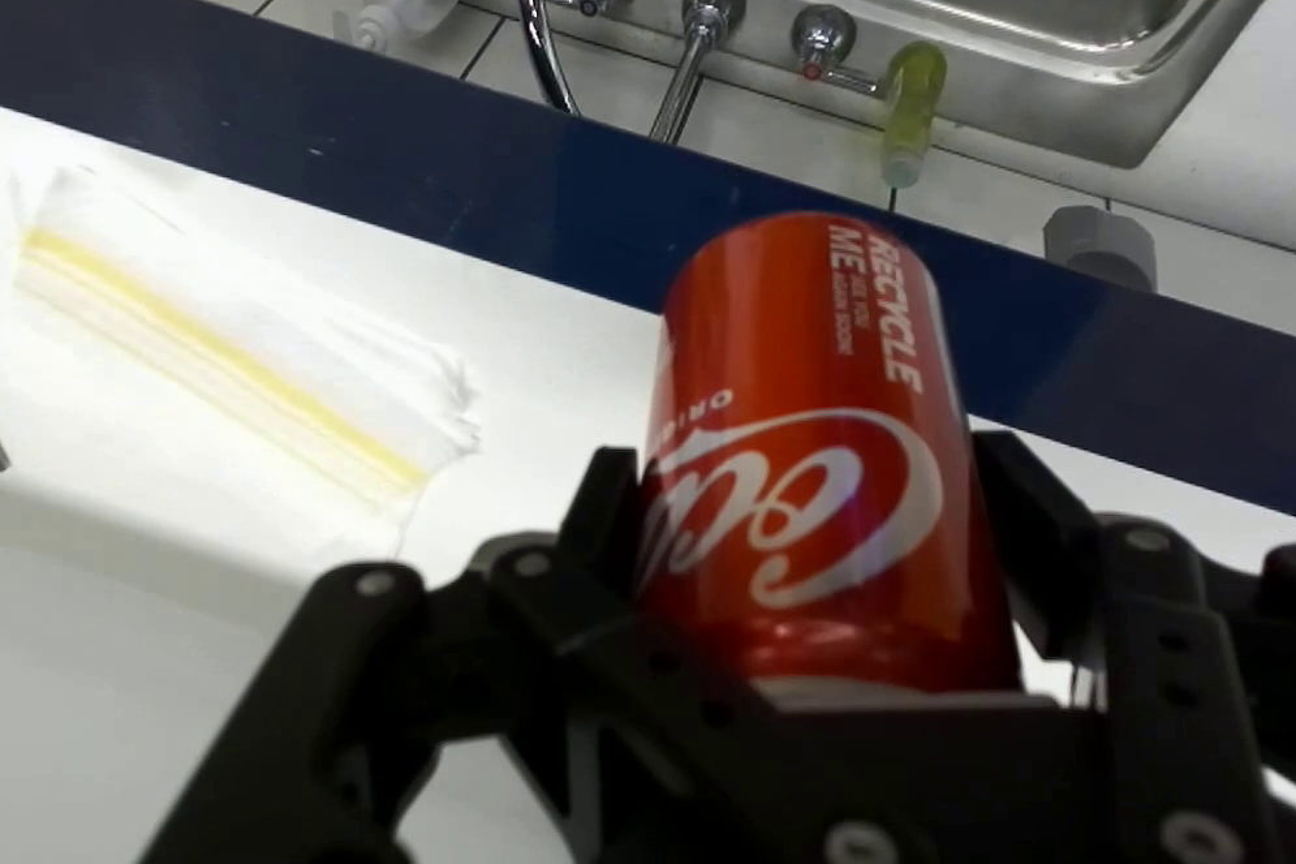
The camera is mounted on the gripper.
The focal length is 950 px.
Q1. Does the can stretch wider than 12 cm? (yes/no)
A1. no

Q2. Can you tell how far the yellow strip is from the camera? [cm] Number only.
A2. 32.1

Q3. Next, the distance between the yellow strip seen at [224, 356] and the can seen at [791, 317]. [cm] Number only.
A3. 23.1

